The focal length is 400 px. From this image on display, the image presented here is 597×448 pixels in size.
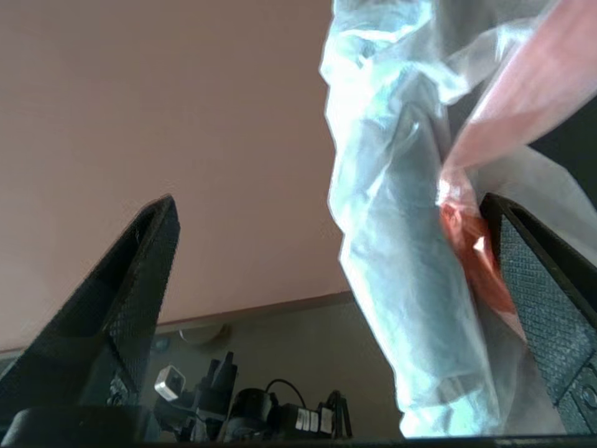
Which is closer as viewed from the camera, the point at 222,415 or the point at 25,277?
the point at 222,415

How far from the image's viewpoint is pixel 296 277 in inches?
30.13

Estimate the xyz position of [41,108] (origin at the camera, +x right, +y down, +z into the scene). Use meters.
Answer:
(-0.425, -0.191, 0.659)

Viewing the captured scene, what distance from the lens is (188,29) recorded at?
610 millimetres

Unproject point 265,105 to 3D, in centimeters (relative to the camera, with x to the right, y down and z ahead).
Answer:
(-5.4, -19.1, 64.6)

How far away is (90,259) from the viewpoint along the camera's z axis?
2.474 ft

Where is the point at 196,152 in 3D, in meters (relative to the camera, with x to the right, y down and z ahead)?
(-0.173, -0.122, 0.680)

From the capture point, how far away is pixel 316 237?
2.395 ft

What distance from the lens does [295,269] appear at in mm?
758

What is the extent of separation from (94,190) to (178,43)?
298 mm

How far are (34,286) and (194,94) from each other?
0.502 metres

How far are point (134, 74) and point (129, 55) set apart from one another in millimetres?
28

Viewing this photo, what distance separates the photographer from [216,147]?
676 millimetres

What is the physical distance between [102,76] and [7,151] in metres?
0.220

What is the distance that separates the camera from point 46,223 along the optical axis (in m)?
0.732

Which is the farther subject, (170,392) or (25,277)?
(25,277)

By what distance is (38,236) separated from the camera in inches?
29.23

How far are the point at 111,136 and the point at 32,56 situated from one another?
165mm

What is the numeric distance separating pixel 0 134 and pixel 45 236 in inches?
7.55

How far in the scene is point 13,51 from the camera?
0.628m
